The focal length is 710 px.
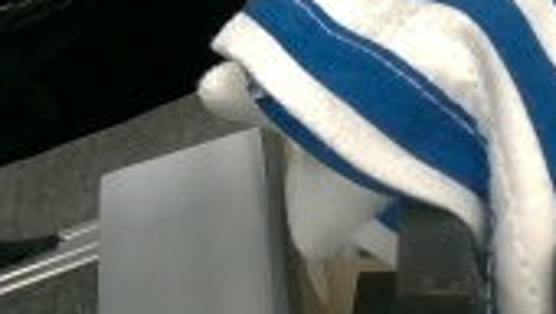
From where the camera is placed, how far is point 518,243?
0.09 metres

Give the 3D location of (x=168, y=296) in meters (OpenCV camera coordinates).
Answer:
(-0.044, 0.059, 0.312)

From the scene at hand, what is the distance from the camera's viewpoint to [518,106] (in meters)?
0.10

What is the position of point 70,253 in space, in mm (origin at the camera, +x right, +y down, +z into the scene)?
(-348, 169, 1321)

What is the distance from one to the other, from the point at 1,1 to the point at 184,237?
0.478 ft

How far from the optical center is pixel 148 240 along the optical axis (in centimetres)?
33.7

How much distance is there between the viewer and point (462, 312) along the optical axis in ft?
0.26

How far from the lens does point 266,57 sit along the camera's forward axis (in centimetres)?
12.2

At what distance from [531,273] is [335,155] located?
0.119 ft

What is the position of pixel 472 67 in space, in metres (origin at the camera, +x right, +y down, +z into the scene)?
(0.029, -0.014, 0.105)

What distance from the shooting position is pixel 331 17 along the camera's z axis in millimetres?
124

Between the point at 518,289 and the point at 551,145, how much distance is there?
22 mm

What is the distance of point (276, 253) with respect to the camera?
305mm

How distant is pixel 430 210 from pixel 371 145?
0.01 meters

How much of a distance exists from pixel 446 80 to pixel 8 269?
1.35 metres

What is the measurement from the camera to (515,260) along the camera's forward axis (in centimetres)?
8.8

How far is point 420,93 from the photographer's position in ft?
0.35

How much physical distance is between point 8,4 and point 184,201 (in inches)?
5.90
